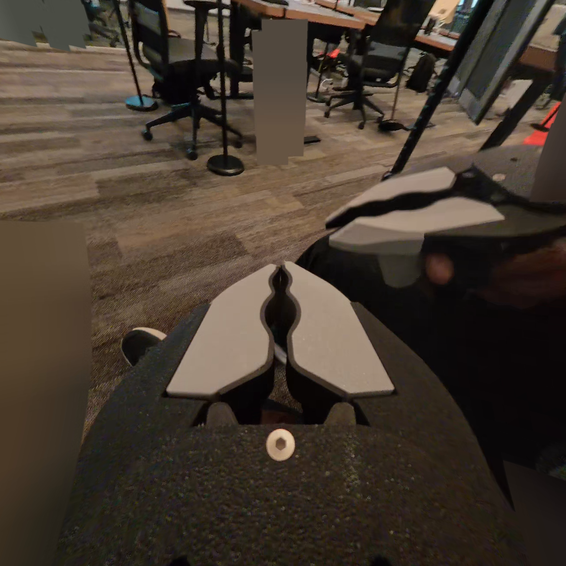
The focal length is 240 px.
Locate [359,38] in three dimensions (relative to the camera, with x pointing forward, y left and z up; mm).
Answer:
(2354, -755, 2421)

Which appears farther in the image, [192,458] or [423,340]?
[423,340]

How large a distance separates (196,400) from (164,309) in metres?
0.965

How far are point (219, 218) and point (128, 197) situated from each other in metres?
0.503

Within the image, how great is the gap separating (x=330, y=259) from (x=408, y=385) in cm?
25.2

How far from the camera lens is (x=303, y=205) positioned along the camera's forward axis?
1.481m

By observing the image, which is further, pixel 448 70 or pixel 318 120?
pixel 318 120

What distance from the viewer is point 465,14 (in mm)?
3479

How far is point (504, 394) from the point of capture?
0.201 m

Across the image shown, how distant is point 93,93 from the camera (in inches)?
78.88

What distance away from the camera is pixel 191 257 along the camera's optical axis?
1098 mm

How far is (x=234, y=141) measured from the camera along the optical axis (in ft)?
6.144

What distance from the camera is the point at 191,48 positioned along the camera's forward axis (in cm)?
144.7

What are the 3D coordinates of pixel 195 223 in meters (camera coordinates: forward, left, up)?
(1.237, 0.454, 0.309)

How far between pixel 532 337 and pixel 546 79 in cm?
111.6

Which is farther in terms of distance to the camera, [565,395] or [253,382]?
[565,395]

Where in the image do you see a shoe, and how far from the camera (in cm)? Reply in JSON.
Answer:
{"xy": [138, 343], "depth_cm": 56.8}

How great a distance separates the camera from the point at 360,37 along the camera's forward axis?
2369 millimetres
